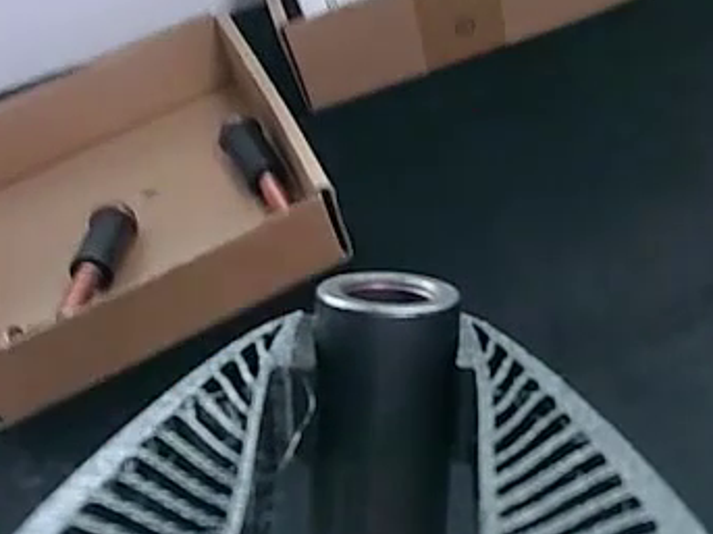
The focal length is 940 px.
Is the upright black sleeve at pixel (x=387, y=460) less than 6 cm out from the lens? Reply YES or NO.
NO
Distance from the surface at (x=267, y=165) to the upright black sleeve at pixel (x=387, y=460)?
roughly 30.1 cm
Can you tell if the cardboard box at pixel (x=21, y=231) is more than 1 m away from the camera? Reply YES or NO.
NO
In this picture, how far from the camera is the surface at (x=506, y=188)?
It's roughly 40.2 cm from the lens.
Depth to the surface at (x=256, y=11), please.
Maybe 53.7 cm.
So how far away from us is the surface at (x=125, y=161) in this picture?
Approximately 46.5 cm.
